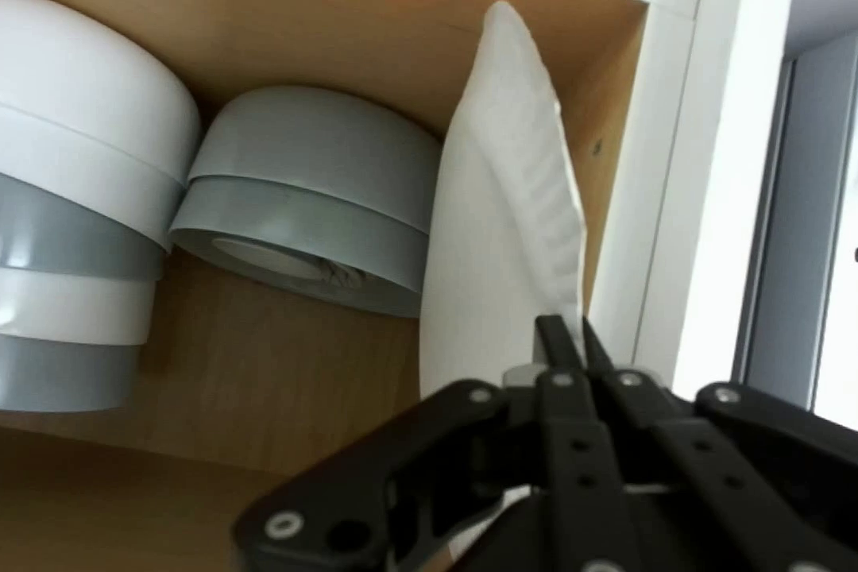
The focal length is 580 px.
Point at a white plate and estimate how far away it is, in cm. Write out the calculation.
Location: (1, 300)
Endpoints: (41, 338), (47, 274)
Apparent size = sqrt((47 - 41)^2 + (338 - 274)^2) = 64 px
Real size: about 3.2 cm
Distance = focal length * real size / apparent size = 580 * 3.2 / 64 = 29.0 cm
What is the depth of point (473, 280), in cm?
21.5
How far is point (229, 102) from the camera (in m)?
0.38
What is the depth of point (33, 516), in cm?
28.6
